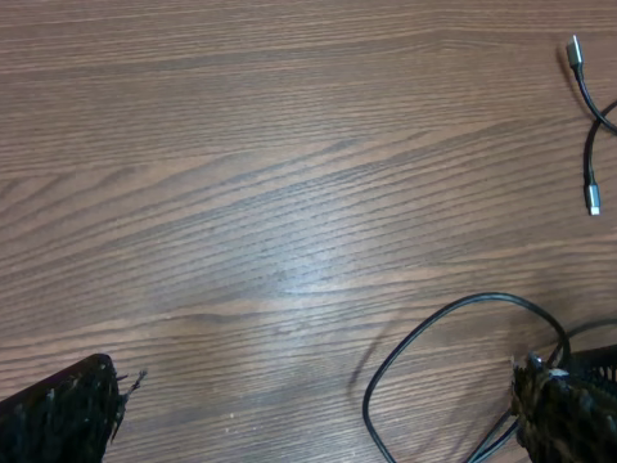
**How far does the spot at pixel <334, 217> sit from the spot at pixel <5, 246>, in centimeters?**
25.2

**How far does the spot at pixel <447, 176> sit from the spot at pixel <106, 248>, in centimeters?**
29.3

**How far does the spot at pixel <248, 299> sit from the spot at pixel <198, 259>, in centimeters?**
5.1

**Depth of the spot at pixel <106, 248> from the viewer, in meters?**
0.326

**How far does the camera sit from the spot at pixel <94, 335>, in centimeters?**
31.3

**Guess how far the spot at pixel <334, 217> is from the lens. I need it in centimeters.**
35.4

